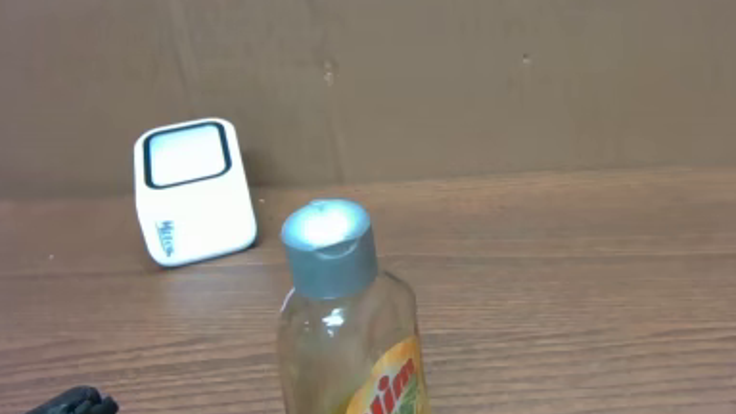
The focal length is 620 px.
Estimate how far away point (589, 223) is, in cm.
52.9
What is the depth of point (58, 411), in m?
0.08
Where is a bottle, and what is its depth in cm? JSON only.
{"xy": [345, 334], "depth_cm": 22.2}
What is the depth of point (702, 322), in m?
0.40
